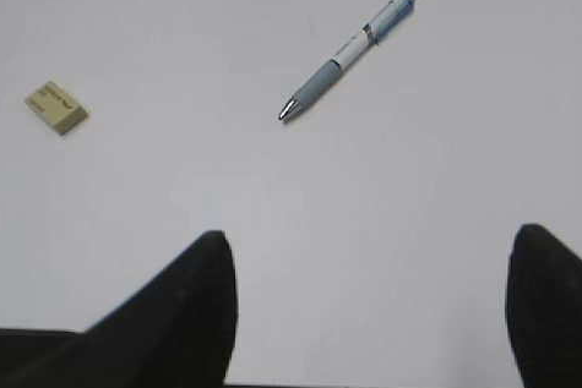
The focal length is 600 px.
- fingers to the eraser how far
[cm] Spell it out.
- Thirty-three centimetres
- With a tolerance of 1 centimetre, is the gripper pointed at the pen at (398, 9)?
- No
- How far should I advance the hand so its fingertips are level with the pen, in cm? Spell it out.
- Thirty-two centimetres
